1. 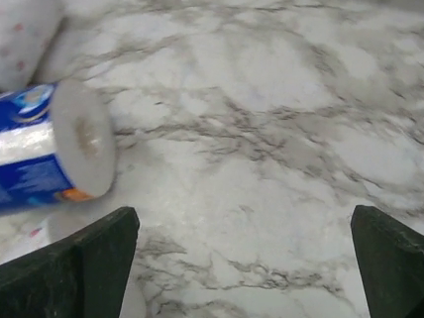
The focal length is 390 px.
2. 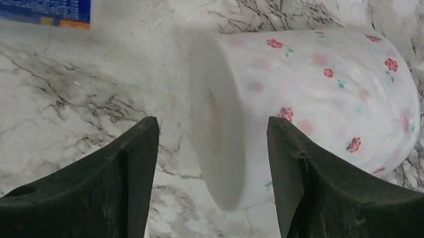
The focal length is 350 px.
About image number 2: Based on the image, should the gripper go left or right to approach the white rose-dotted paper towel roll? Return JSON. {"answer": "right"}
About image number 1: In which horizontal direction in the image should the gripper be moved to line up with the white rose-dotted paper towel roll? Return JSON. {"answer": "left"}
